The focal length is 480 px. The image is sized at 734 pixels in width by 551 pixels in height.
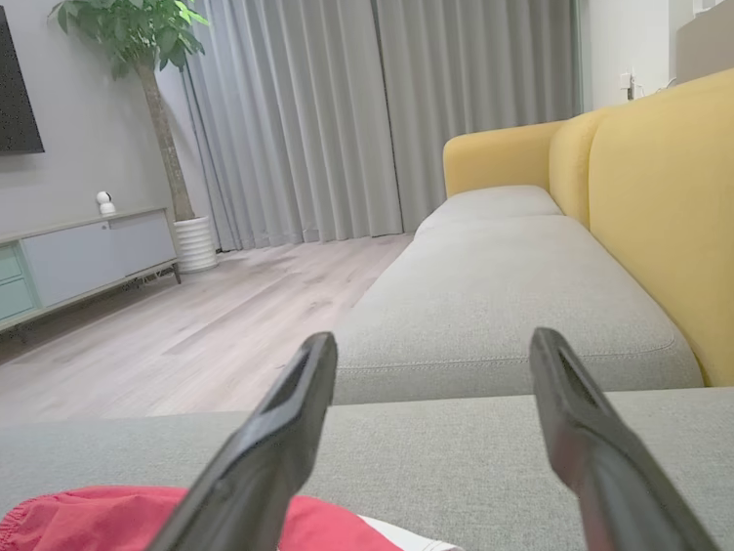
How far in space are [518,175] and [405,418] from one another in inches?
100.65

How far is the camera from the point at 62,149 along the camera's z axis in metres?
2.993

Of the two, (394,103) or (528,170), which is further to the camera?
(394,103)

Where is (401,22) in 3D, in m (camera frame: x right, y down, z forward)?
(0.259, -1.826, 3.590)

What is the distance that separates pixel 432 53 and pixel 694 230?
10.941 feet

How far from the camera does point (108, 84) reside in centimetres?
337.1

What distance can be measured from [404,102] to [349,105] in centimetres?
42.4

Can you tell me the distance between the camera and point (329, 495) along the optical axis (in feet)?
1.109

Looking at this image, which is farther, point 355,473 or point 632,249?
point 632,249

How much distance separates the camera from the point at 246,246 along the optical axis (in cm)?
432.3

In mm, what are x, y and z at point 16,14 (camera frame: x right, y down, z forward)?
(-1846, -1378, 2790)

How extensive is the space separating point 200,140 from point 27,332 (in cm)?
216.0

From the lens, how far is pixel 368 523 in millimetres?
293

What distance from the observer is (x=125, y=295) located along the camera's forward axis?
3151 millimetres

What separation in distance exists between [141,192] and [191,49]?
1.017 metres

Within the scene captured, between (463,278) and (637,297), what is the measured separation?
1.020ft

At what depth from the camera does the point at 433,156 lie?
3.748m

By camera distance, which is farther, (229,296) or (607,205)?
(229,296)

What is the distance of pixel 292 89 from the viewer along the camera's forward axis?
3.904 meters

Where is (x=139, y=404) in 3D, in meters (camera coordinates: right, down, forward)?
(-0.681, 0.391, 1.510)

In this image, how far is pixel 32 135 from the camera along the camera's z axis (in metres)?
2.726

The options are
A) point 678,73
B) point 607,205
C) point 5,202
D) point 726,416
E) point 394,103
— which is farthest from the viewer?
point 394,103

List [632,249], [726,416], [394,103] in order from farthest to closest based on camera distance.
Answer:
[394,103], [632,249], [726,416]
